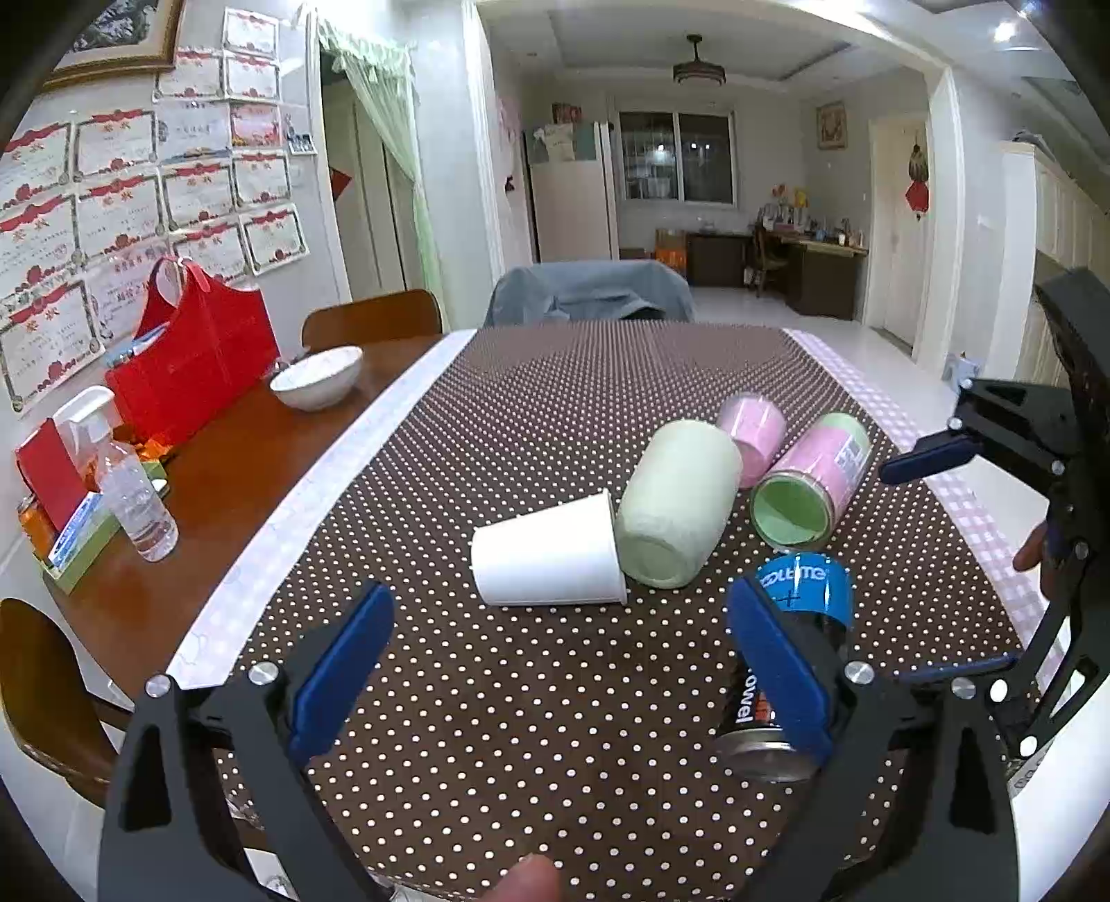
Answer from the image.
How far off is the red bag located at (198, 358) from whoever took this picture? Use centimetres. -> 60.3 cm
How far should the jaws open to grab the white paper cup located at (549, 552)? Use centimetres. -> 5.7 cm
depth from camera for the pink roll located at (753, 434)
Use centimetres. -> 32.5 cm
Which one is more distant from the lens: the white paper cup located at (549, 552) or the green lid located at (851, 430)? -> The green lid
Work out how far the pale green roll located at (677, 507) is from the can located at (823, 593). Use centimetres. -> 10.2 cm
